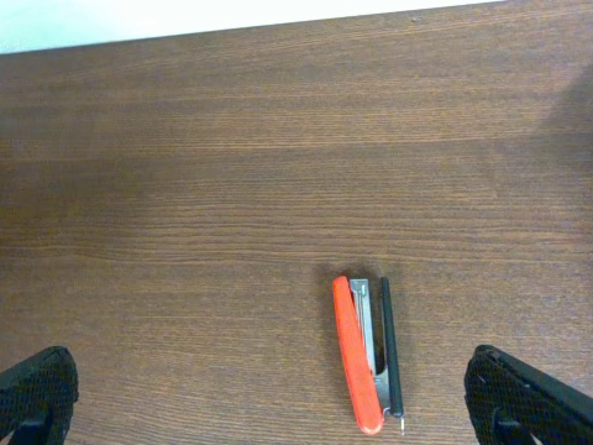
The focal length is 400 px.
checking depth order, the spot at pixel x=256, y=165 or the spot at pixel x=565, y=341 nearer the camera? The spot at pixel x=565, y=341
What depth does the camera see the spot at pixel x=408, y=202 at (inches)? Roughly 12.9 inches
Distance of the spot at pixel x=69, y=364 from the lens (inches)? Roughly 3.6 inches
